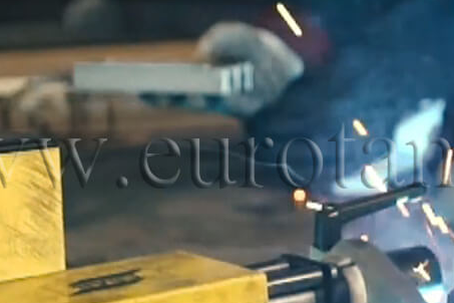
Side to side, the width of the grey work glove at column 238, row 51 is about 0.1 m.
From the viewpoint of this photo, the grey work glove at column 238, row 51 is 2.3 m away.
